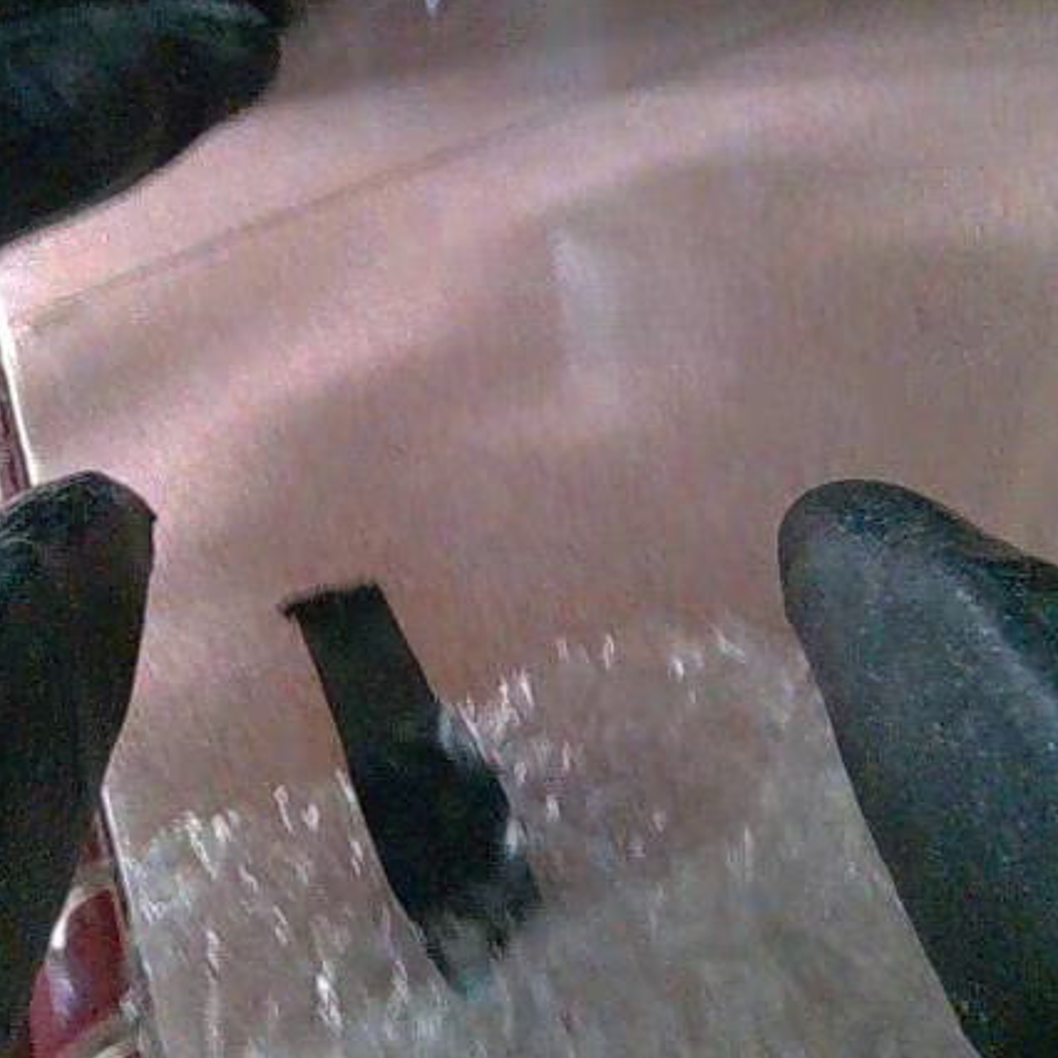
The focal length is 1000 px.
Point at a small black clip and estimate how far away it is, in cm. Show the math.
Pixel: (408, 768)
Endpoints: (359, 803), (482, 755)
Size in the image = √((482 - 359)² + (803 - 755)²) = 132 px
True size ≈ 1.7 cm
Depth = focal length · true size / size in the image = 1000 · 1.7 / 132 = 12.9 cm
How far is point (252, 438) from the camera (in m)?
0.193
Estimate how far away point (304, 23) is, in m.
0.364
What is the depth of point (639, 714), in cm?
12.3
